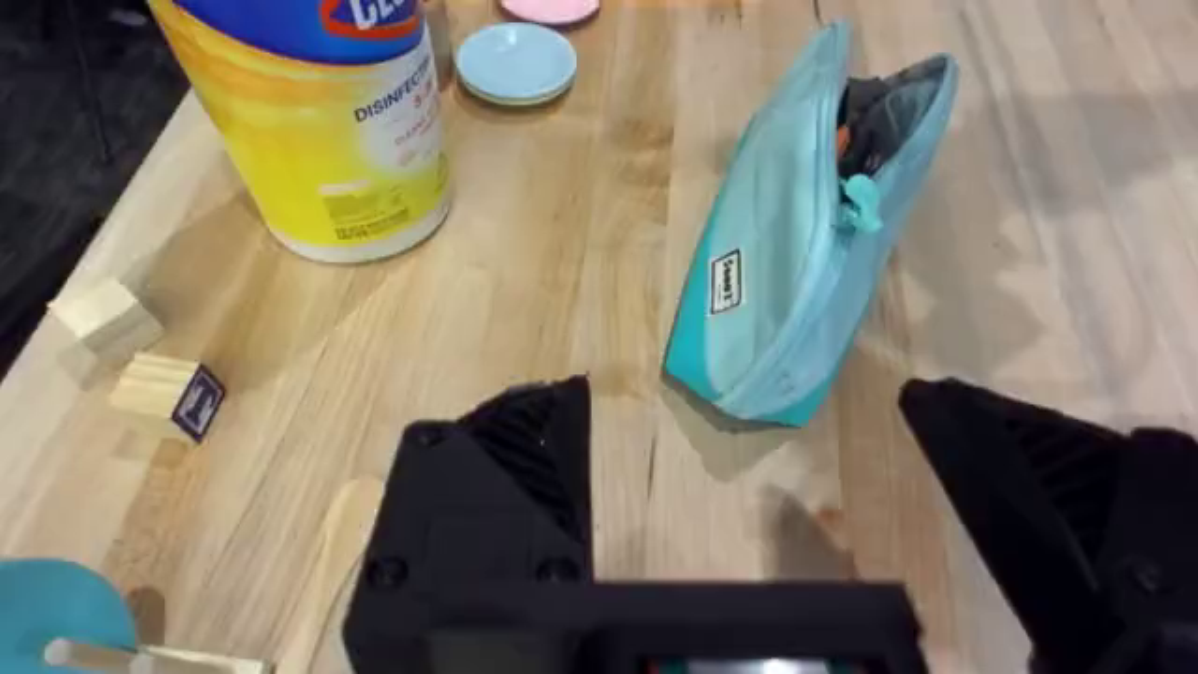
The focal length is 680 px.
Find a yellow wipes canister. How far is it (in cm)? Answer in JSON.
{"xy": [330, 128], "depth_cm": 29.5}
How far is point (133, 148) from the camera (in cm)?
158.1
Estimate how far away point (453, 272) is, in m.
0.376
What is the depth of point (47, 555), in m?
0.288
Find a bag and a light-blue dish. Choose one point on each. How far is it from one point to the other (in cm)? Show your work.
Bag: pixel (809, 214), depth ≈ 28.9 cm
Light-blue dish: pixel (517, 58), depth ≈ 45.7 cm
Offset in the image plane ≈ 19.7 cm
Depth offset = 45.7 - 28.9 = 16.8 cm
Straight-line distance = √(offset in the image plane² + depth offset²) = √(19.7² + 16.8²) = 25.9 cm
